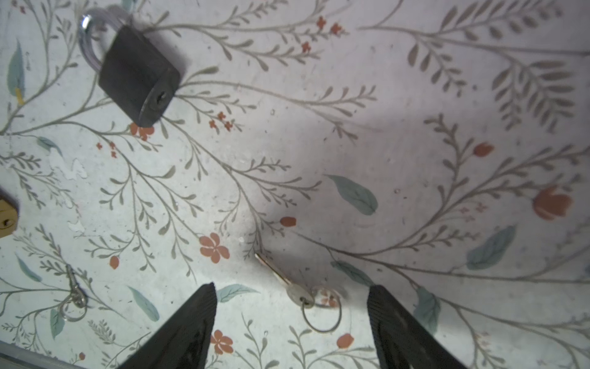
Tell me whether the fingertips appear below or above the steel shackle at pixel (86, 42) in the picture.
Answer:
below
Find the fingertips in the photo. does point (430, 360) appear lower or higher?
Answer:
lower
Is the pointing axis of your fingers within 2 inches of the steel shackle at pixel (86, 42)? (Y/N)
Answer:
N
